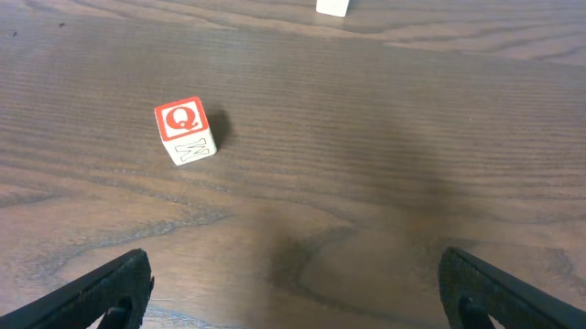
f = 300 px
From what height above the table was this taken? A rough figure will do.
185 millimeters.
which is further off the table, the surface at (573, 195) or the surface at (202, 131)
The surface at (202, 131).
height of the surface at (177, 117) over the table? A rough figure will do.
30 millimeters.
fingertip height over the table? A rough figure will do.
86 millimeters.
